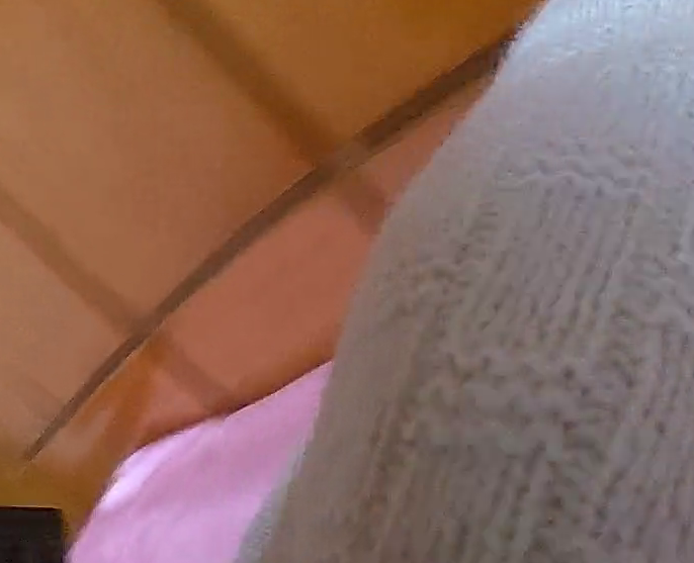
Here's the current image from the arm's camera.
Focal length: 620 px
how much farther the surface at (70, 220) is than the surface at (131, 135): 4 in
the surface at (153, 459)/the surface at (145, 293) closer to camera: the surface at (145, 293)
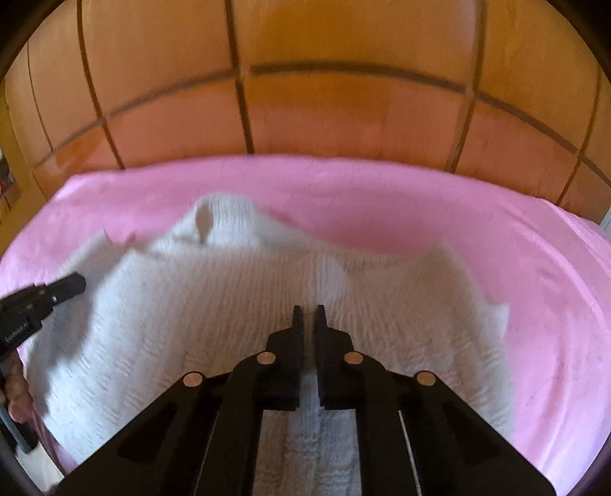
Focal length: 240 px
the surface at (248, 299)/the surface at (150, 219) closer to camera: the surface at (248, 299)
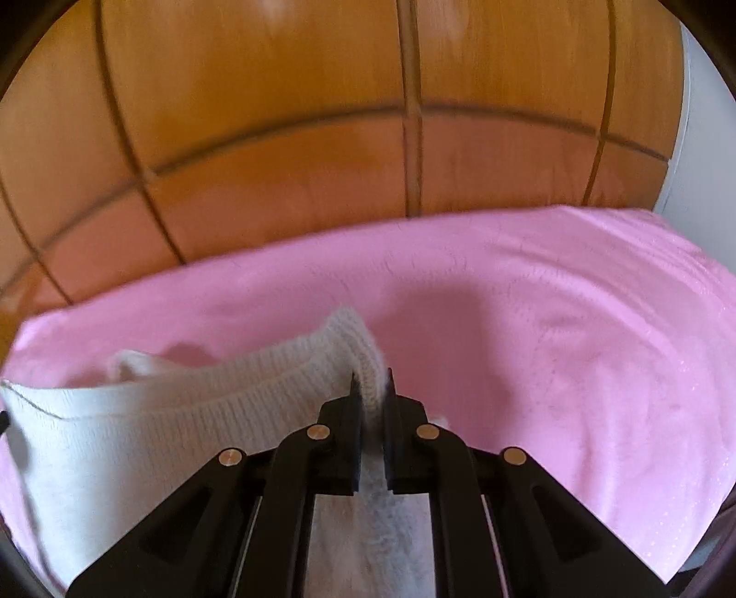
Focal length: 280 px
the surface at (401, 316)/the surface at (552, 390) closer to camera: the surface at (552, 390)
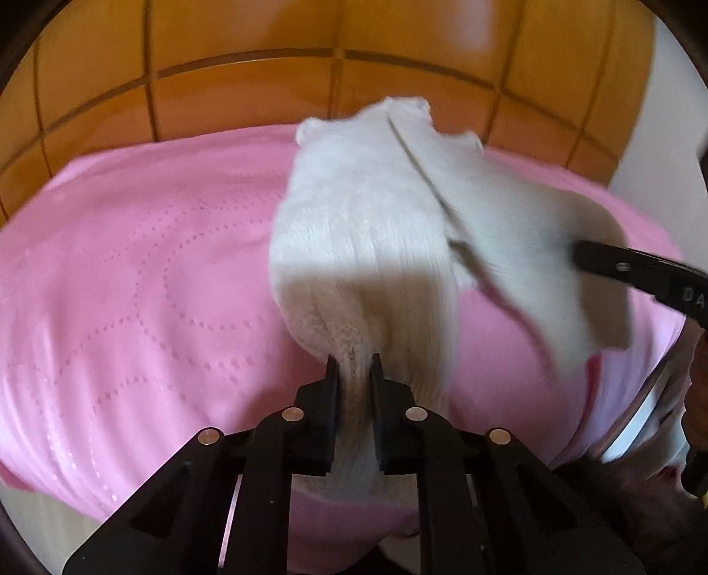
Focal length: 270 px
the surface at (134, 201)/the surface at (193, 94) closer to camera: the surface at (134, 201)
